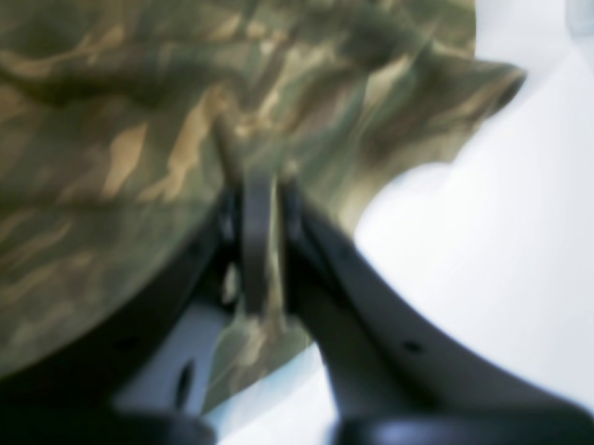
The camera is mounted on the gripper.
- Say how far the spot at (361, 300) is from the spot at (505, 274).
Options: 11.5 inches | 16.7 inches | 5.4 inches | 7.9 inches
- 11.5 inches
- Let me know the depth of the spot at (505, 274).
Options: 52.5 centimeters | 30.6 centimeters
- 30.6 centimeters
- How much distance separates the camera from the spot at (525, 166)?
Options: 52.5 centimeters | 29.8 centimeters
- 29.8 centimeters
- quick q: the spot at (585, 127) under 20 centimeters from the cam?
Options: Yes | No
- No
